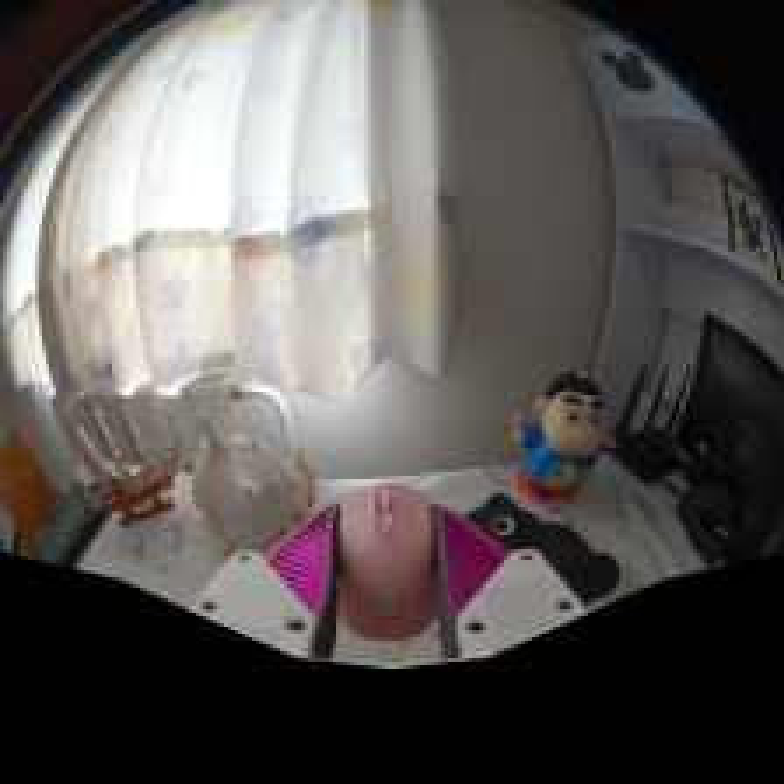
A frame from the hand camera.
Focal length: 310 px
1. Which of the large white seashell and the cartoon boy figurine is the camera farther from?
the cartoon boy figurine
